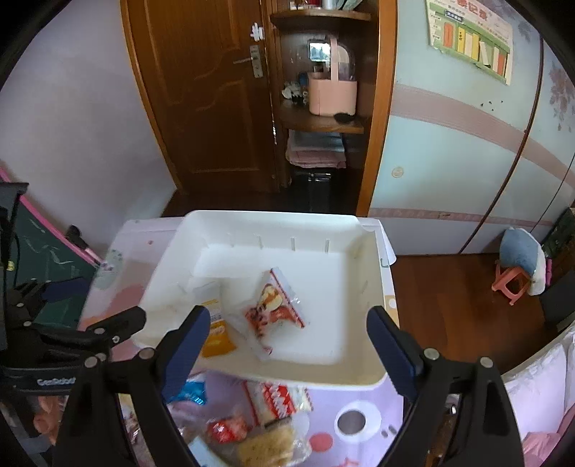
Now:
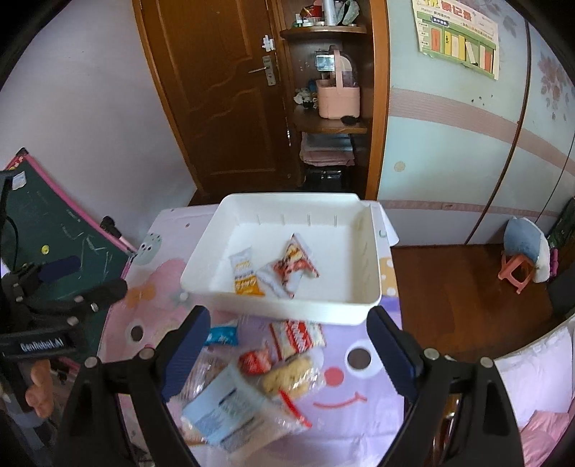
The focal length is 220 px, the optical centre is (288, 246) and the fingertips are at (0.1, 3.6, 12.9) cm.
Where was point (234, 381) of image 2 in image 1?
[204, 454]
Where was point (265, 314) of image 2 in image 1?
[237, 374]
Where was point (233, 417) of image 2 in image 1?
out of view
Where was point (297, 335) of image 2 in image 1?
[277, 399]
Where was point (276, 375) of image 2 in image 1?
[253, 446]
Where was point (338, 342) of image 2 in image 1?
[327, 404]
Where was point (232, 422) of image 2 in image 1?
out of view
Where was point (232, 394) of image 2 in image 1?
out of view
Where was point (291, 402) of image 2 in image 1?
out of view
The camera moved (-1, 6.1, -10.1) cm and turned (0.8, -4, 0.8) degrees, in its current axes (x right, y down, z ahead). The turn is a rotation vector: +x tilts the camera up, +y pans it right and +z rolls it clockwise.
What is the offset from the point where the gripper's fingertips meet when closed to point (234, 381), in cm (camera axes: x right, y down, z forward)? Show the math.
In image 1: (204, 454)
Lens distortion: too large to triangulate
Depth by eye ≈ 24.7 cm
Right of the camera ≈ -7.2 cm
Down from the camera ≈ 17.9 cm
From the fingertips = (right, down, depth) − fingertips = (-7.2, 17.9, 24.7) − (0.1, 3.6, 12.9) = (-7.3, 14.3, 11.8) cm
Would the fingertips close on that exact spot? no
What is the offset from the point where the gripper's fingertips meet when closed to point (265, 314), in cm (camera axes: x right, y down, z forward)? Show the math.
In image 1: (237, 374)
Lens distortion: too large to triangulate
Depth by eye ≈ 35.2 cm
Right of the camera ≈ -3.8 cm
Down from the camera ≈ 11.3 cm
From the fingertips = (right, down, depth) − fingertips = (-3.8, 11.3, 35.2) − (0.1, 3.6, 12.9) = (-3.9, 7.7, 22.3) cm
Would the fingertips close on that exact spot? no
